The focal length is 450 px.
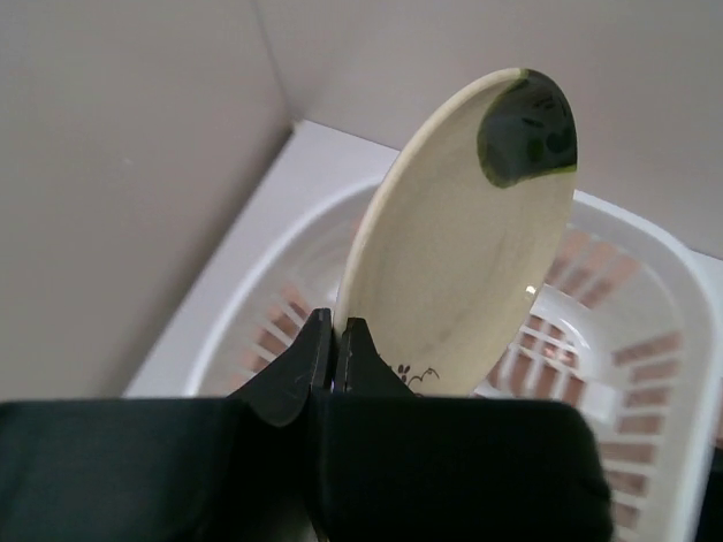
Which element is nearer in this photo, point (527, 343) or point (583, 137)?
point (583, 137)

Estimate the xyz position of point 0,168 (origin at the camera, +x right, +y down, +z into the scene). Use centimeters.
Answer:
(-25.4, -7.2, 31.4)

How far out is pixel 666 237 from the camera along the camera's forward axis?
329 millimetres

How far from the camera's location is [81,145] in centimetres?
36.3

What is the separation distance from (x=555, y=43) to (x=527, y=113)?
254 mm

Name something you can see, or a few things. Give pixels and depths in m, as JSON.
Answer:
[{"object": "cream plate", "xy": [463, 235], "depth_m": 0.181}]

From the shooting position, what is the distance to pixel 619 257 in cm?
36.4

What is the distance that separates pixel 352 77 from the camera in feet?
1.668

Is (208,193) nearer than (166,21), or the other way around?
(166,21)

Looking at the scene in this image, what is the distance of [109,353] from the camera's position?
480 millimetres

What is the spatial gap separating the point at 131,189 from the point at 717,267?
60.9 cm

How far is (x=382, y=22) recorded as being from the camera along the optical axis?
42.4cm

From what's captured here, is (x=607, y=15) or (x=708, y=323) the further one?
(x=607, y=15)

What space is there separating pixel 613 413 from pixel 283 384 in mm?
386

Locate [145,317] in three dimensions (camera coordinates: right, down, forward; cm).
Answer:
(-24.6, 5.3, 51.1)

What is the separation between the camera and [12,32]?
0.954 feet

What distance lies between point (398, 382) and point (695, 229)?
0.510m

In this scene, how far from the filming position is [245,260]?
54.9cm
